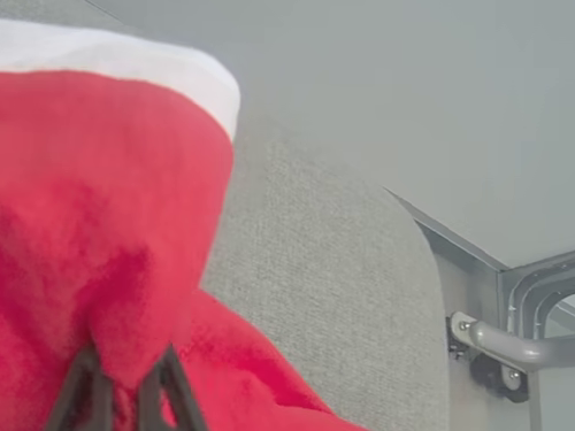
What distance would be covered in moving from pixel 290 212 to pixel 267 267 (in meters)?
0.04

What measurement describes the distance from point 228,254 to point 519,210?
2.225 feet

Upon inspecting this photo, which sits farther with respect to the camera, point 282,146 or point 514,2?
point 514,2

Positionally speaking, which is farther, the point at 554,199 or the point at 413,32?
the point at 554,199

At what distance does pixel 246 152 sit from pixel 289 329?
9.3 centimetres

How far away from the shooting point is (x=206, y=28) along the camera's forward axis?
65.4cm

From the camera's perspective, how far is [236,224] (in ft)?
0.90

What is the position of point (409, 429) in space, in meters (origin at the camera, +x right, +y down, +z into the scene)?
(0.060, 0.106, 0.298)

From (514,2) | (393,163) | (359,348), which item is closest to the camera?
(359,348)

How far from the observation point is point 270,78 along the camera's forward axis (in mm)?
707

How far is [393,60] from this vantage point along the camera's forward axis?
675mm

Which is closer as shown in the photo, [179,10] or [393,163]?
[179,10]

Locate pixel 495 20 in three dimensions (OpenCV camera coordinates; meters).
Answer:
(0.182, -0.177, 0.632)

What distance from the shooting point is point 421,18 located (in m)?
0.64

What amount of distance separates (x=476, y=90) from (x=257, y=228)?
0.48m

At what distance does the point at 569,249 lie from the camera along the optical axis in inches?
36.32

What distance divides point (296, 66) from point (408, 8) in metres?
0.12

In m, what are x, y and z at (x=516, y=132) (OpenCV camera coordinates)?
(0.243, -0.087, 0.747)

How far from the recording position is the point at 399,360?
0.32 meters

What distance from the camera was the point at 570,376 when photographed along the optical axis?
3.121 ft

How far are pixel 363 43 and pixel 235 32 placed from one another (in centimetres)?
13.2

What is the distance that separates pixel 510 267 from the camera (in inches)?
38.84

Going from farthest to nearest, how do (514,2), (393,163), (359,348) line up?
1. (393,163)
2. (514,2)
3. (359,348)
